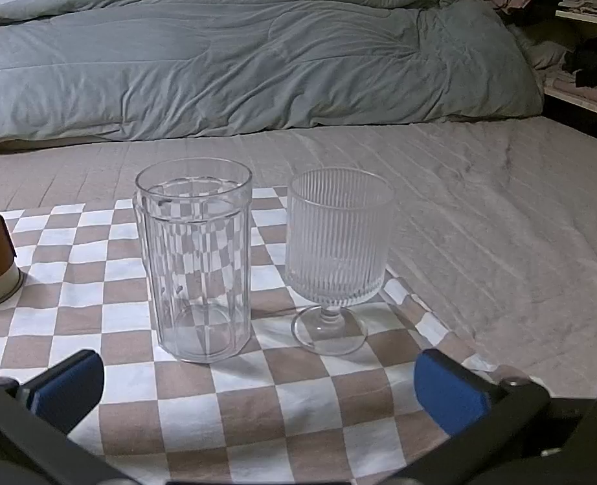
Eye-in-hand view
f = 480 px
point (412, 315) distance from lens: 19in
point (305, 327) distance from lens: 15in
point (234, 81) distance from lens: 44in
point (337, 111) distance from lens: 46in
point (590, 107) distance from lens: 47in
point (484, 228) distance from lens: 28in
